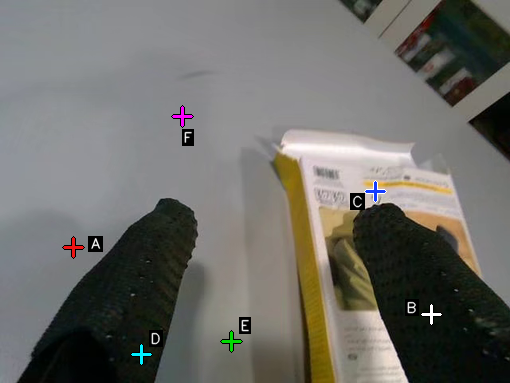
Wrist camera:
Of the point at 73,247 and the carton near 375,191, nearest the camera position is the point at 73,247.
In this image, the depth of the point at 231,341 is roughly 141 millimeters.
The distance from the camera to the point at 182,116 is 202 millimeters.
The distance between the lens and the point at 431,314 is 66 millimeters.
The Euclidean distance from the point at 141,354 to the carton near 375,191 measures 161 millimeters.
